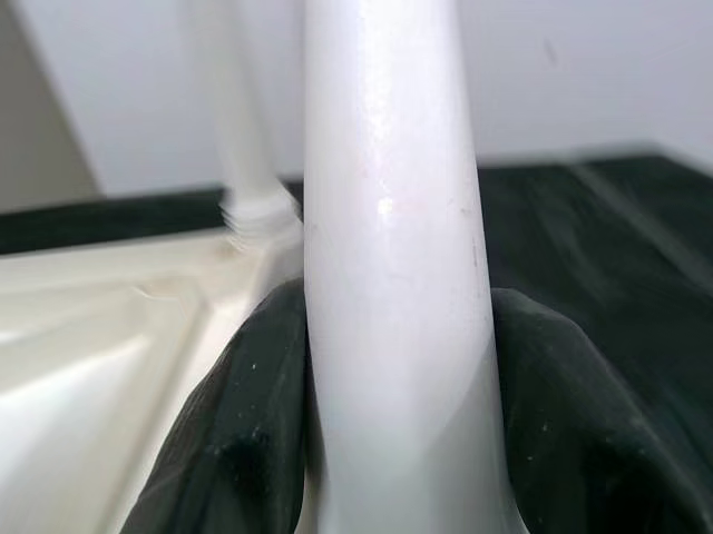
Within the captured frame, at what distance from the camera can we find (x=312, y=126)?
0.082 metres

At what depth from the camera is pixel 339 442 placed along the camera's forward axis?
0.224 ft

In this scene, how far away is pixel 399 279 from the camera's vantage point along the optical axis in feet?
0.227

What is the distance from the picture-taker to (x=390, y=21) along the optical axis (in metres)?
0.079

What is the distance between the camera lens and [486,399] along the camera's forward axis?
0.226 feet

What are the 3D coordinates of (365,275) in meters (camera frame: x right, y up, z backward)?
(0.002, -0.003, -0.071)

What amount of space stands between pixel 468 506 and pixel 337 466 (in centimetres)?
2.0

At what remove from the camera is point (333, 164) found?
76 mm

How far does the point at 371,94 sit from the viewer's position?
3.02 inches

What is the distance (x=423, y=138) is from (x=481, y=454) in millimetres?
50

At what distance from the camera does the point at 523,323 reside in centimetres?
6.7

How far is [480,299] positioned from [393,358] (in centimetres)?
1.8

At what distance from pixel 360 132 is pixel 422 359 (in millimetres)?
38

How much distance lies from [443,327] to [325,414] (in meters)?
0.023

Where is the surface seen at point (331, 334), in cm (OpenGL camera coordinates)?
(-0.4, -1.2, -7.2)

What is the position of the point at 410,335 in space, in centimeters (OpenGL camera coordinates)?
(0.8, -1.1, -6.8)

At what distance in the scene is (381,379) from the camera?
67 mm
